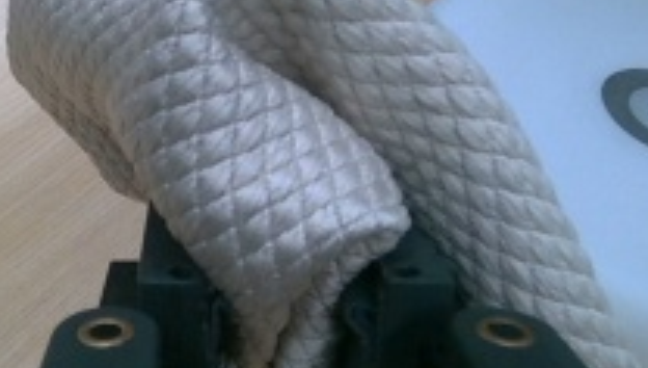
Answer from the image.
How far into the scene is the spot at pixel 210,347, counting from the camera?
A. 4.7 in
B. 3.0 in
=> B
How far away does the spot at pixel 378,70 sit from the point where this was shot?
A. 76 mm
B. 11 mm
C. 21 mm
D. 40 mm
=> A
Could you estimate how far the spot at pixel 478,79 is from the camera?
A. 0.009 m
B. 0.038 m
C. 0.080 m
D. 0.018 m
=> C
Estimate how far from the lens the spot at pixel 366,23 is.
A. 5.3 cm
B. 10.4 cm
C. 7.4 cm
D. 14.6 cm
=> C
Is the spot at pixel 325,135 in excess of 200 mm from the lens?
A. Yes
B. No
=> B
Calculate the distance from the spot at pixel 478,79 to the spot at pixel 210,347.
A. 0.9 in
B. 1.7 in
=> B
